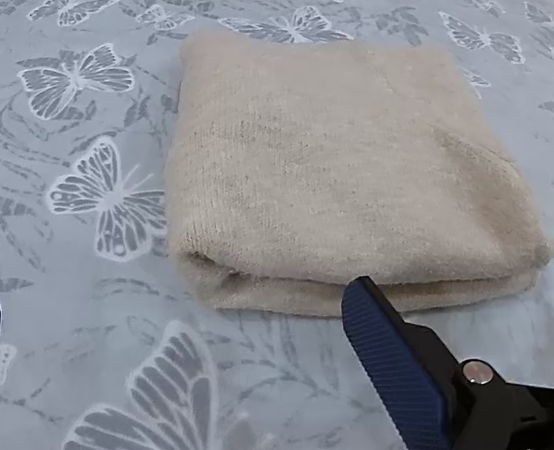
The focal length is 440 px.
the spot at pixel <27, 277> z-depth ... 25.1 centimeters
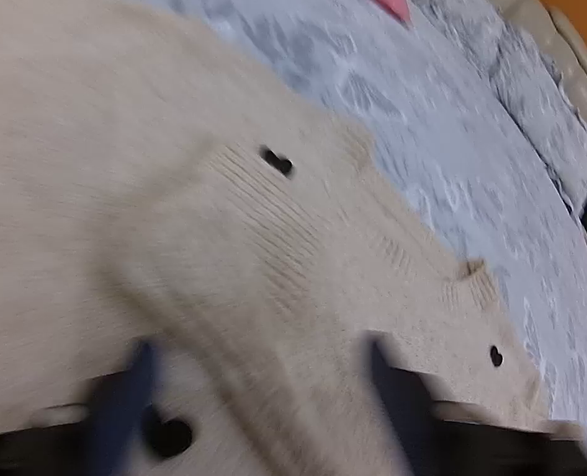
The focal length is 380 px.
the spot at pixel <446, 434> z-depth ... 7.3 centimeters
